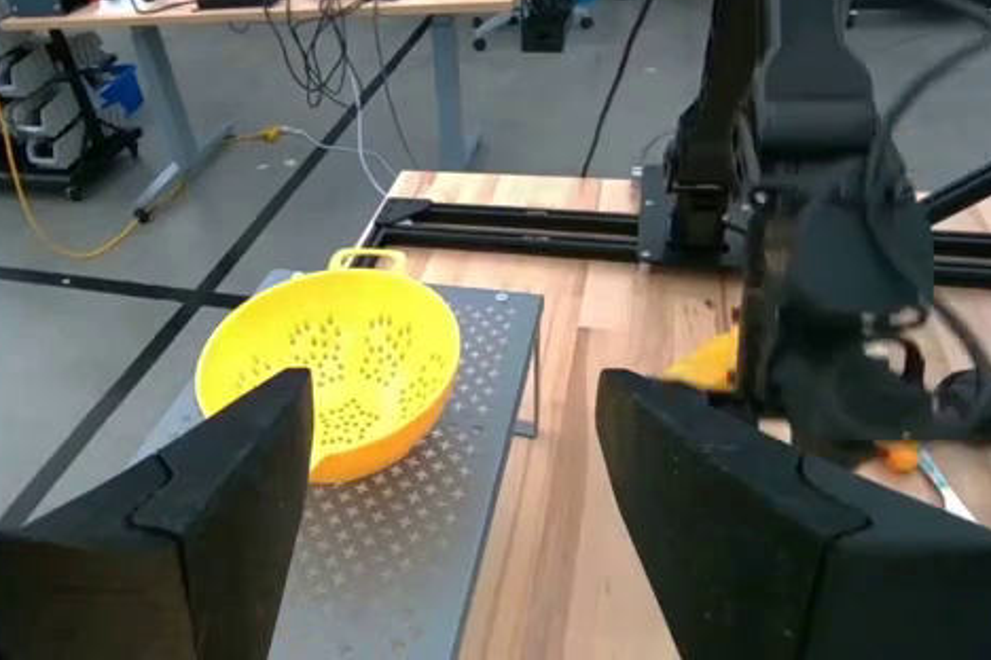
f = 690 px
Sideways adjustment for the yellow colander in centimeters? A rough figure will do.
4 cm to the left.
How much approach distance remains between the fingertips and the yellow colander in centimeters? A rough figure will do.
Approximately 32 cm.
